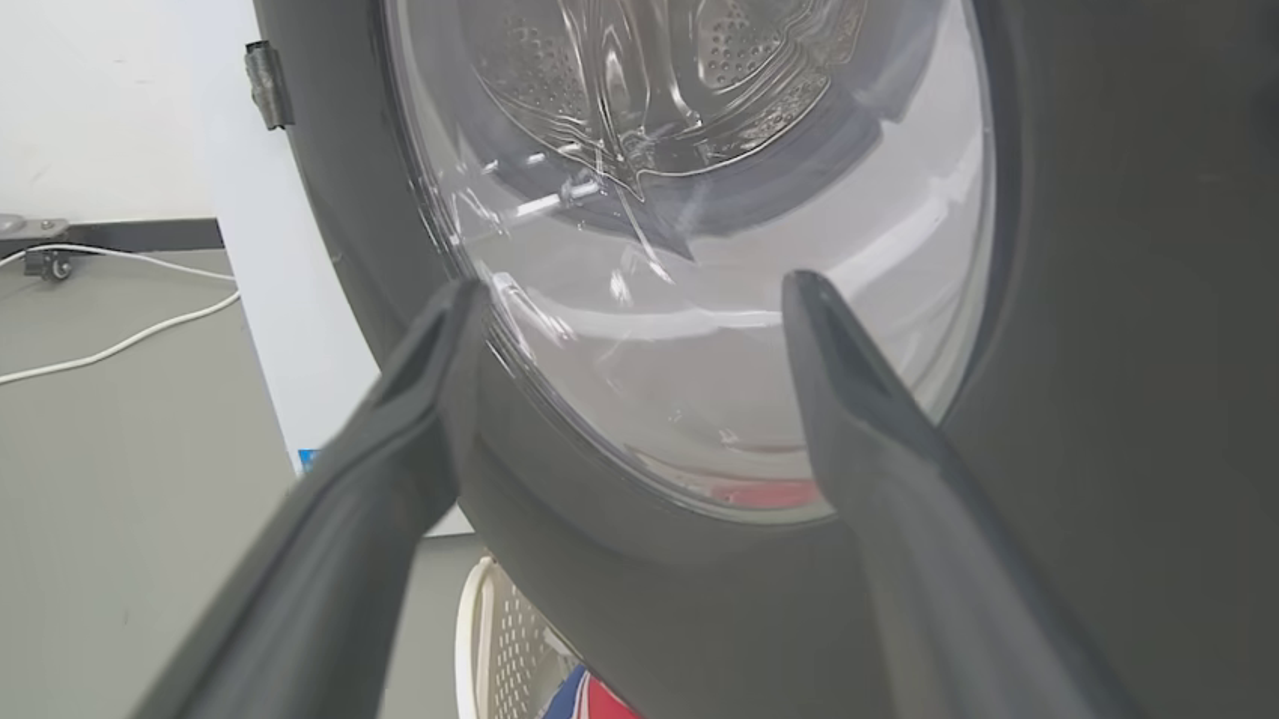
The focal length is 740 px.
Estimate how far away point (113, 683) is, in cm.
56.0
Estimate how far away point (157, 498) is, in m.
0.713
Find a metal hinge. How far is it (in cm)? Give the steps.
Location: (262, 59)
Edge pixels: (257, 43), (277, 127)
Apparent span = √((277 - 257)² + (127 - 43)²) = 86 px
Actual span ≈ 4.6 cm
Distance = focal length × actual span / apparent span = 740 × 4.6 / 86 = 39.6 cm
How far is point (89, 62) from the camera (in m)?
0.946
